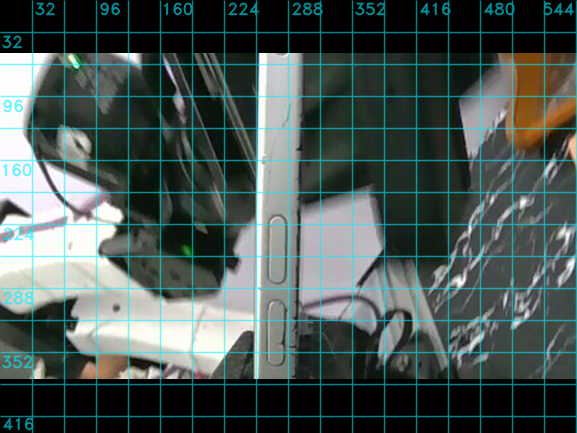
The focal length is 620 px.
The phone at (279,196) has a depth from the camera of 10 centimeters.
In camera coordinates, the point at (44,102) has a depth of 28 centimeters.
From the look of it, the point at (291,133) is 10 centimeters from the camera.
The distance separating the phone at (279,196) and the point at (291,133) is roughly 1 centimeter.
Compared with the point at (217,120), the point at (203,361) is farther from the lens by 28 centimeters.
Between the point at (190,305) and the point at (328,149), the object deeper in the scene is the point at (190,305).
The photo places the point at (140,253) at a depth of 35 centimeters.
